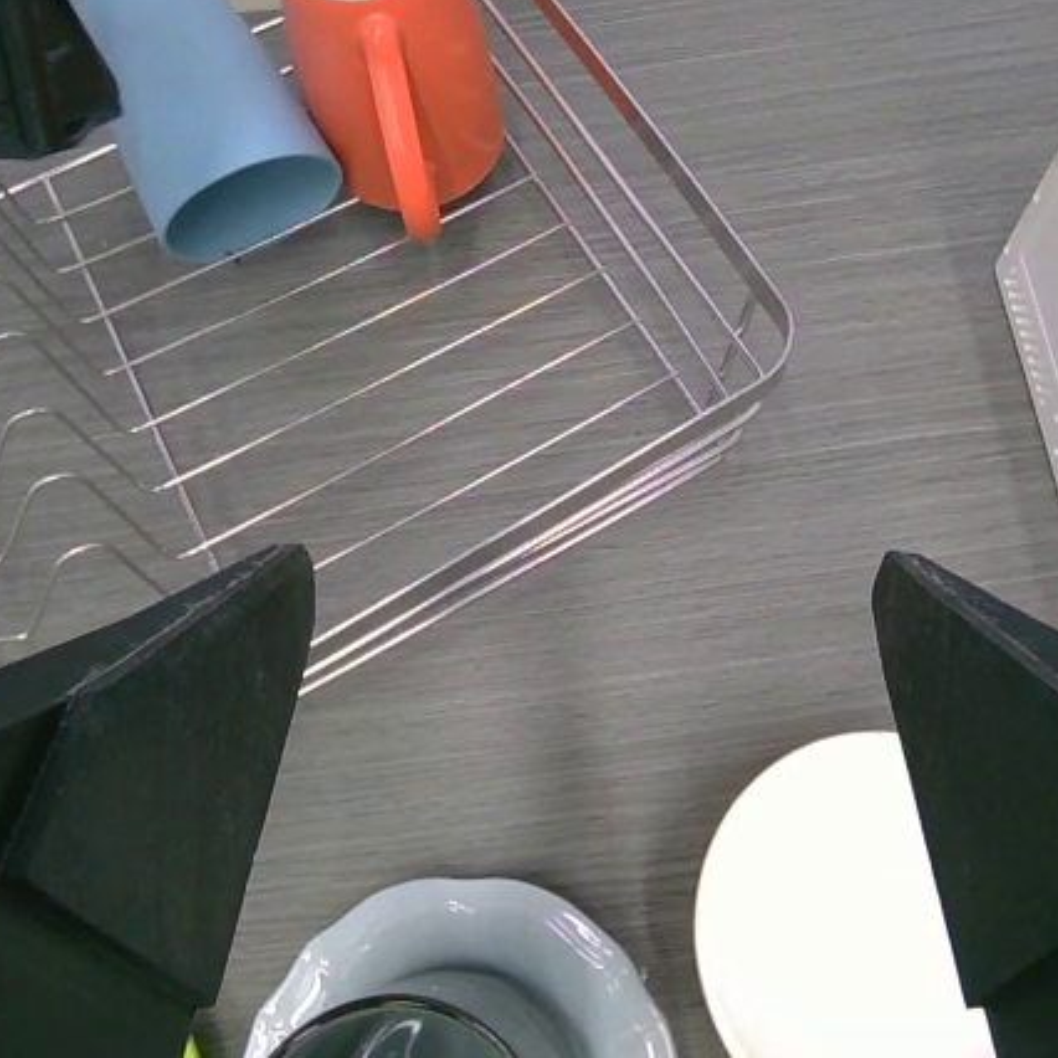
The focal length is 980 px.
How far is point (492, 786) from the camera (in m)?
0.36
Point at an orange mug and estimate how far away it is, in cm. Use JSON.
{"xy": [391, 53], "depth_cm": 34.7}
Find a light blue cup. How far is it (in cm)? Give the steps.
Location: (232, 165)
Endpoints: (118, 135), (271, 63)
Size in the image = √((271 − 118)² + (135 − 63)²) = 169 px
Physical size ≈ 6.5 cm
Distance from the camera = focal length × physical size ÷ size in the image = 980 × 6.5 ÷ 169 = 37.7 cm
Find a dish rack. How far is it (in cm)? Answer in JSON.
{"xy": [70, 418], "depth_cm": 43.2}
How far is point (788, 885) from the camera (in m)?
0.30
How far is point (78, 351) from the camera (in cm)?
43.9
